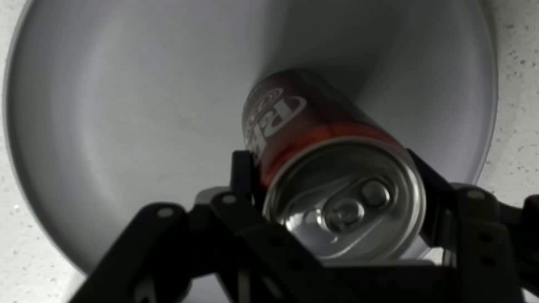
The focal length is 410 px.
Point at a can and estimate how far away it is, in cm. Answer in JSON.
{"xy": [340, 178], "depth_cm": 13.6}
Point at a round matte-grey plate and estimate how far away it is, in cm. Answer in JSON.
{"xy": [169, 14], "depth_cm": 20.7}
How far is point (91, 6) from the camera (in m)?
0.200
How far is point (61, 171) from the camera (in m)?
0.227
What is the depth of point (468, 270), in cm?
8.2
